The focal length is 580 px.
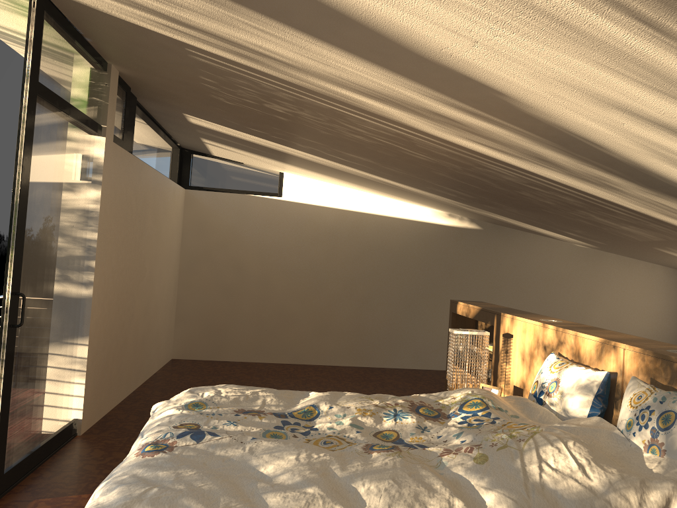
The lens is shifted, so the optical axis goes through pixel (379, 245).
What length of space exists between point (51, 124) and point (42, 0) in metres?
0.61

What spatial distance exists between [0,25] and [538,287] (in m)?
6.13

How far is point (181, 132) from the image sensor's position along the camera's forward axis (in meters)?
5.92

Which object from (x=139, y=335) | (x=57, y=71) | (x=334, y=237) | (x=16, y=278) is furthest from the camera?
(x=334, y=237)

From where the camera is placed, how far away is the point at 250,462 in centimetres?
191

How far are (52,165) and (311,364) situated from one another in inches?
172

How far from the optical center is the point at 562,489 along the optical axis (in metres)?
1.71

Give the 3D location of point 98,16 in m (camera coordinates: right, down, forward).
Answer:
(-1.47, -1.19, 3.06)

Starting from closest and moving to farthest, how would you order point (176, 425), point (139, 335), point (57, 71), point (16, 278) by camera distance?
point (176, 425) < point (16, 278) < point (57, 71) < point (139, 335)

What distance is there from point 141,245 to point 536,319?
3.35 meters

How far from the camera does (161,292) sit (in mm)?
5971

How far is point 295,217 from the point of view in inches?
277

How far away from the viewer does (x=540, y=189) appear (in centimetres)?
479

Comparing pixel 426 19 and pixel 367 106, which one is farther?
pixel 367 106

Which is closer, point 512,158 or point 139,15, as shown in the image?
point 139,15

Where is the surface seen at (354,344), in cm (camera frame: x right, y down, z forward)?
(-31, 121, 710)

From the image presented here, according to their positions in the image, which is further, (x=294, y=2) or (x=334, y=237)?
(x=334, y=237)

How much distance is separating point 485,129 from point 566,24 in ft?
4.76

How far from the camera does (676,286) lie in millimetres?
7756

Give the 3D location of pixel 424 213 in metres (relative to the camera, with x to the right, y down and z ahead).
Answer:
(0.56, -0.40, 7.27)

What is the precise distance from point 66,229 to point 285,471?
7.82 feet

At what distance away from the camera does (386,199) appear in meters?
7.20

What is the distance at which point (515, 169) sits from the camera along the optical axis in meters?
4.29
